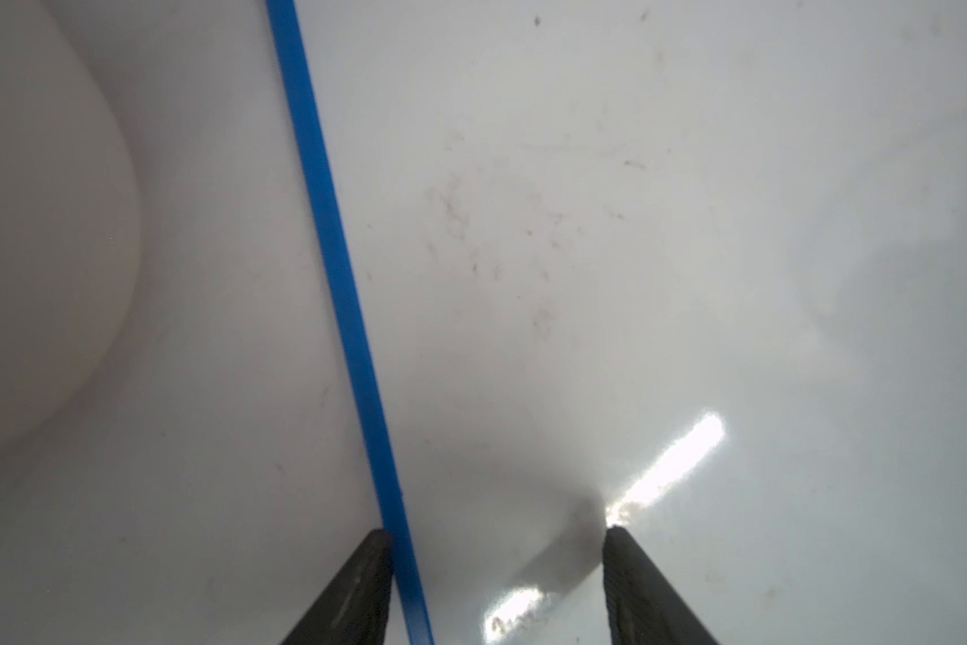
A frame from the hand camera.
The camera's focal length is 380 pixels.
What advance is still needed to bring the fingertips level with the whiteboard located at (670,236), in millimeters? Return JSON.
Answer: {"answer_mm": 29}
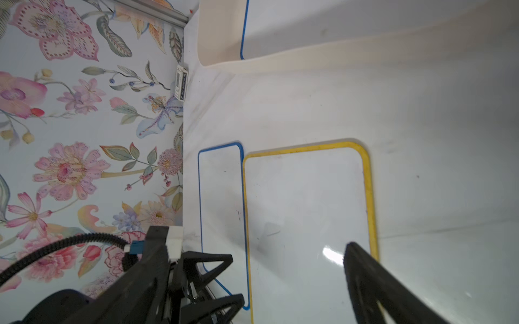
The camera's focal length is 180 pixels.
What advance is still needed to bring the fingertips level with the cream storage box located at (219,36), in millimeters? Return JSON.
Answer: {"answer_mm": 364}
